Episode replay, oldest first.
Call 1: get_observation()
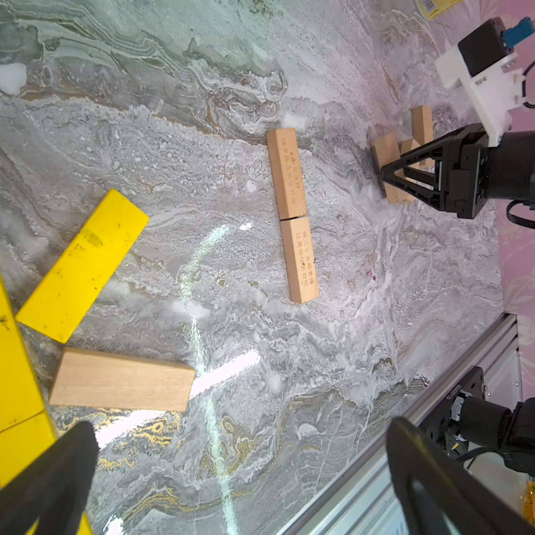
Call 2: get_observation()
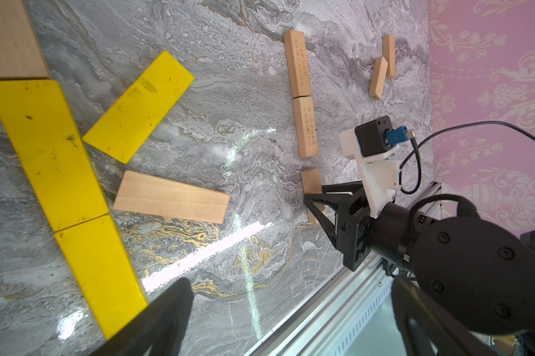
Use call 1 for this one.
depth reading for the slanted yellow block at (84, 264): 18cm.
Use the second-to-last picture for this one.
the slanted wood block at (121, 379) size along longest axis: 9cm.
